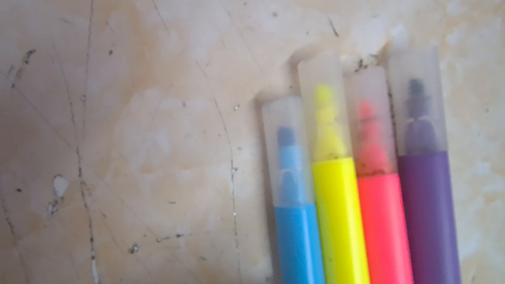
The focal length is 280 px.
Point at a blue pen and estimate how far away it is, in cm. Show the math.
Pixel: (292, 190)
Opposite edges: (277, 234), (318, 229)
Size in the image = sqrt((318 - 277)**2 + (234 - 229)**2) = 41 px
Actual size ~ 1.5 cm
Depth = focal length * actual size / size in the image = 280 * 1.5 / 41 = 10.2 cm
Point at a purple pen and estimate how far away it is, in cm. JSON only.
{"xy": [406, 79], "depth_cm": 10.5}
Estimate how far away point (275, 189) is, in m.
0.102
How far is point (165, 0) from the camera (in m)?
0.107
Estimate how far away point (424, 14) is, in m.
0.112
